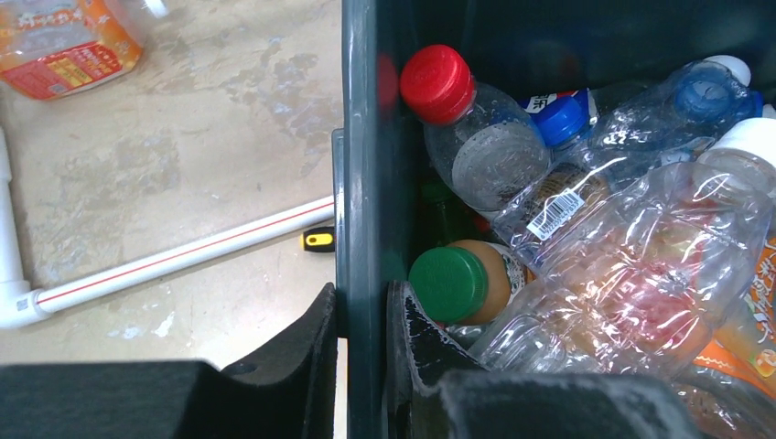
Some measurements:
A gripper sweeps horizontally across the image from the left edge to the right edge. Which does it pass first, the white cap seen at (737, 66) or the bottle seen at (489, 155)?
the bottle
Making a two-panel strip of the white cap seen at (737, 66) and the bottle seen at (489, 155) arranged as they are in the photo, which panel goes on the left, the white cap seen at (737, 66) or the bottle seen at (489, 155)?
the bottle
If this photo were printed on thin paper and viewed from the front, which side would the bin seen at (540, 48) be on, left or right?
right
